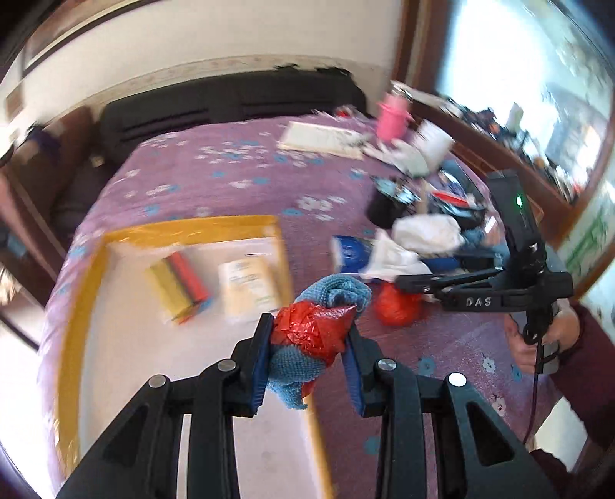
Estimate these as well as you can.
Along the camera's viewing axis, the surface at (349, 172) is 433 mm out.
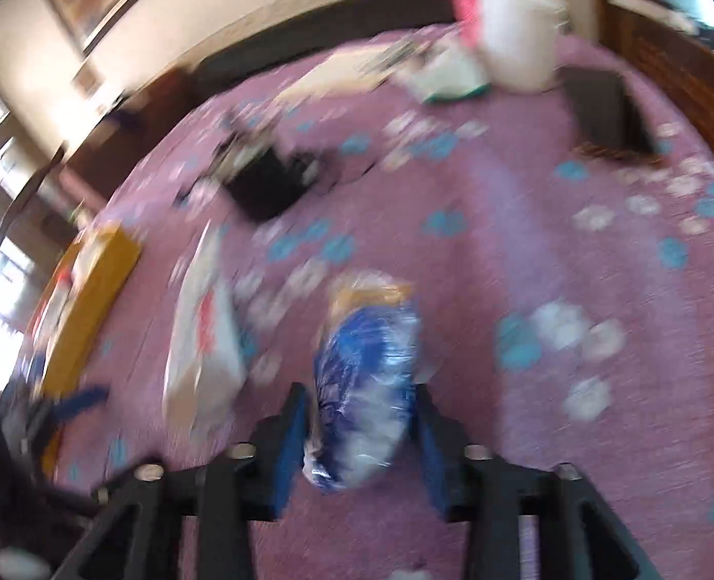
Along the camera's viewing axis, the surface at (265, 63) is 1208 mm out.
